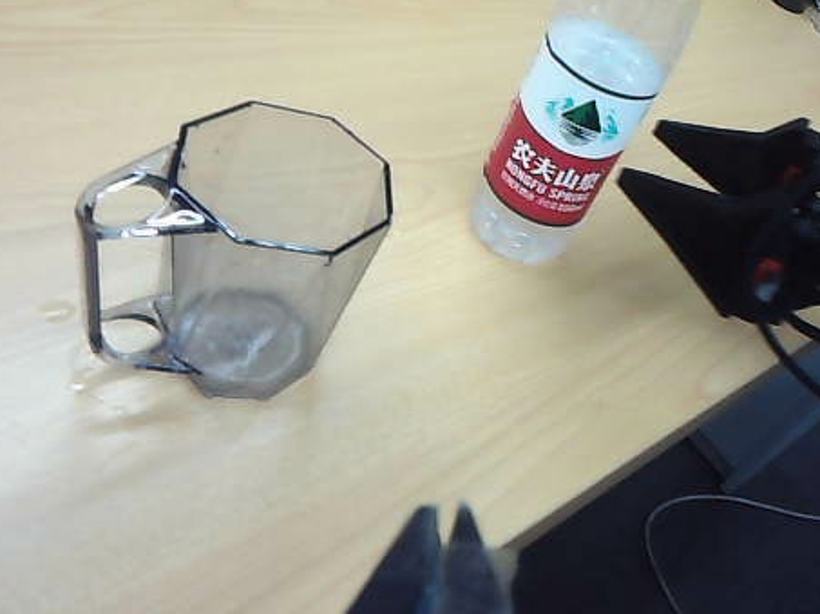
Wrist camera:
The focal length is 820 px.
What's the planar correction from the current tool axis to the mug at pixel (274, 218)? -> Left: 9.7 cm, down: 8.9 cm.
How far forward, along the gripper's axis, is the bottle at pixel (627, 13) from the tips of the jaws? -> ~30.9 cm.
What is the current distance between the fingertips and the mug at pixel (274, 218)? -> ~26.7 cm.
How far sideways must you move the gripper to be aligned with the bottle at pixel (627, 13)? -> Right: 5.3 cm.
